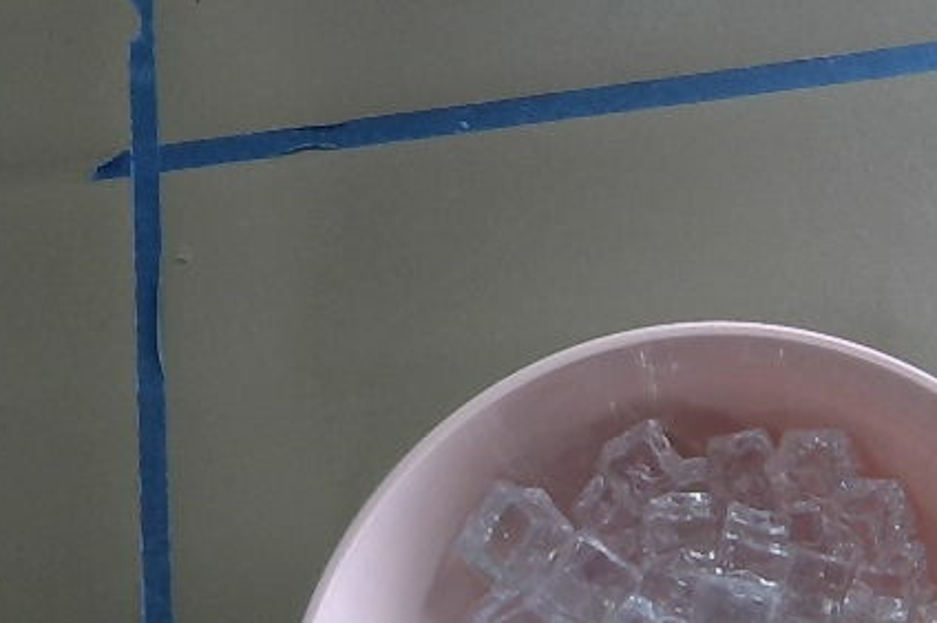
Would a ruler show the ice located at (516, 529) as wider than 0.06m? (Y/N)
N.
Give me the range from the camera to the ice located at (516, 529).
0.293m.
